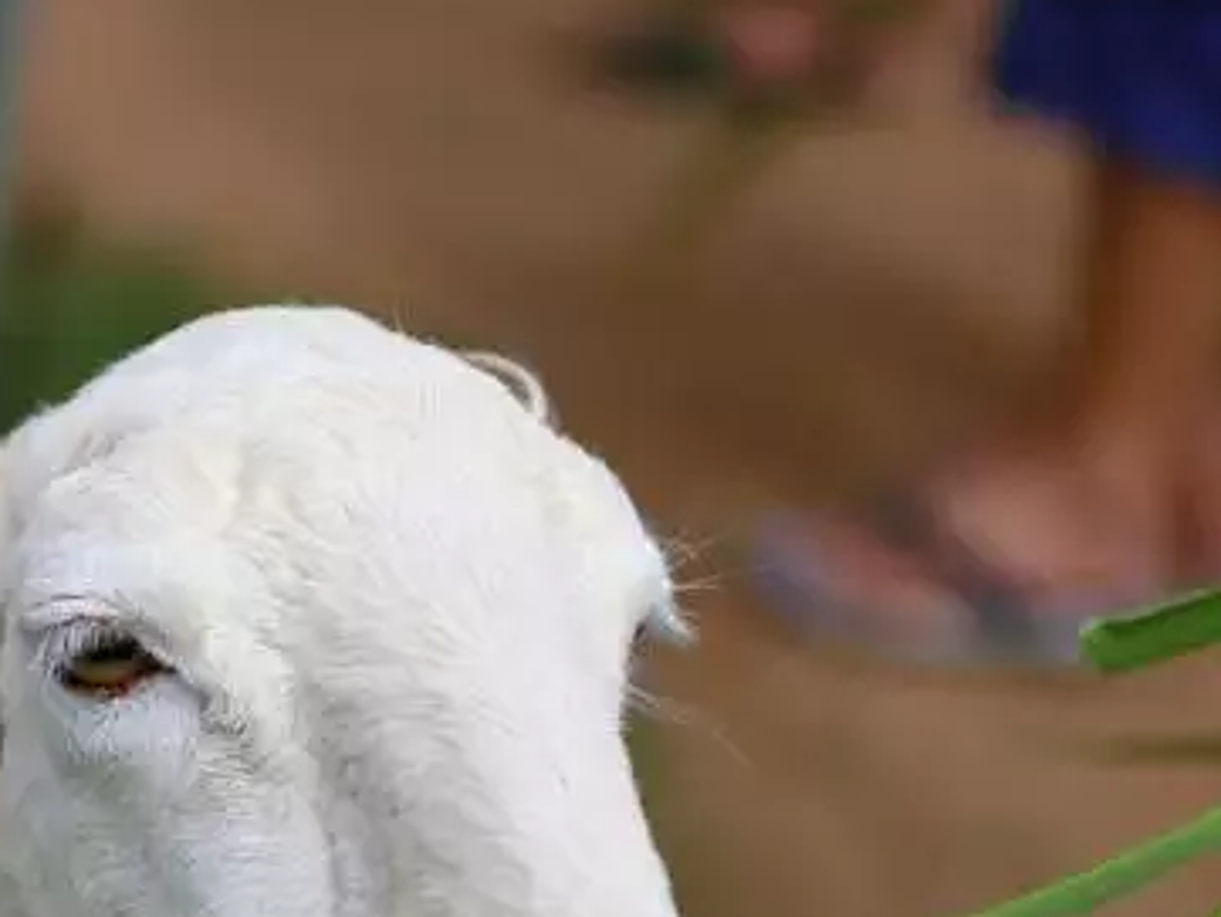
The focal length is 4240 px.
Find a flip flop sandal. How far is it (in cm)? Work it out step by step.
Location: (955, 573)
Edge pixels: (755, 566), (1151, 600)
Size in the image = sqrt((1151 - 755)**2 + (600 - 566)**2) = 397 px
Physical size ~ 23.3 cm
Distance = focal length * physical size / size in the image = 4240 * 23.3 / 397 = 248.8 cm
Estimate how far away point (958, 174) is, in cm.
307.7
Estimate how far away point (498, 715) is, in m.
0.957
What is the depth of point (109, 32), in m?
3.033
